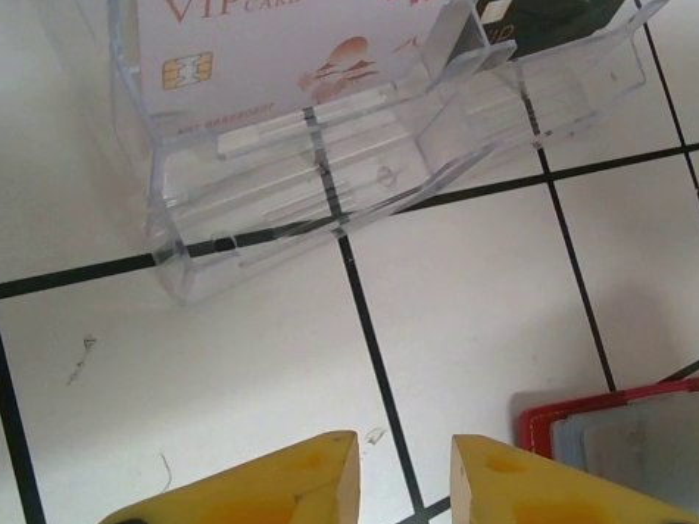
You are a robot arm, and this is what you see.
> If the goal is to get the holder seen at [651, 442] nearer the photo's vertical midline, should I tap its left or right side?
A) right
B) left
A
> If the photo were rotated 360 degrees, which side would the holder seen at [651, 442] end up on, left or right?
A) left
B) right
B
